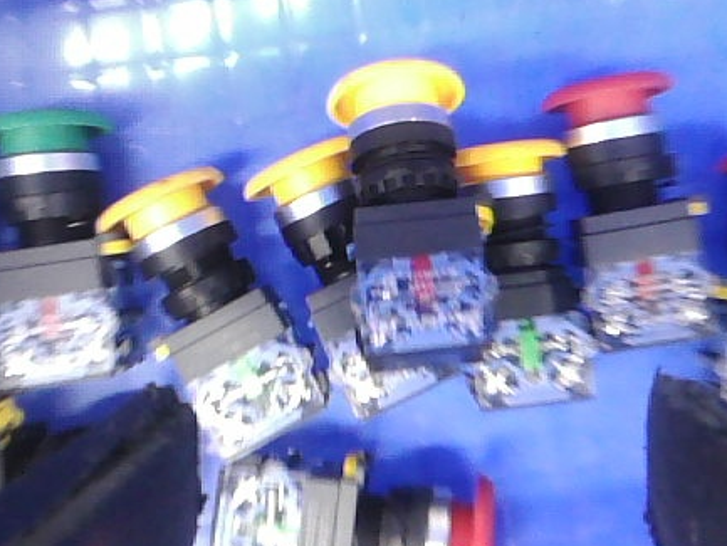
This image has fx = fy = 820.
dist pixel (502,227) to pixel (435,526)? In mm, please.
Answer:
Around 84 mm, point to point.
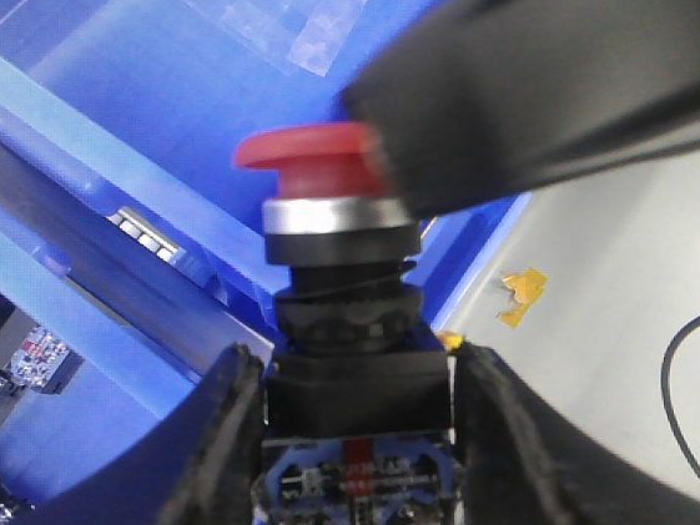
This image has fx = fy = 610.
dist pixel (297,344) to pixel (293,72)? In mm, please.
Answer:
Around 345 mm, point to point.
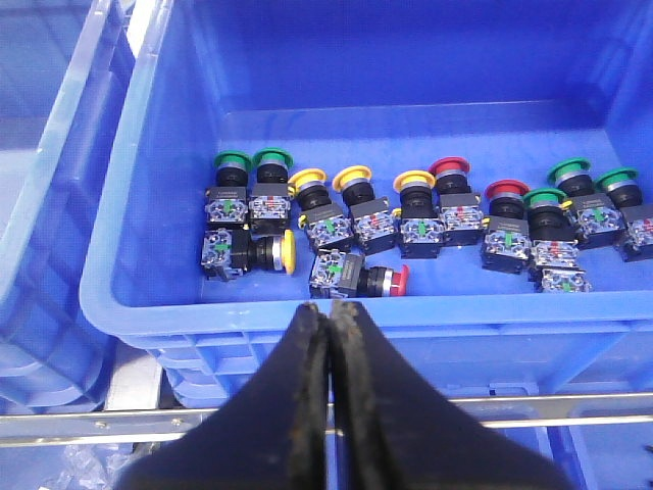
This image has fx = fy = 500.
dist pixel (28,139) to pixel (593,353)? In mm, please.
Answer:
Around 543 mm, point to point.
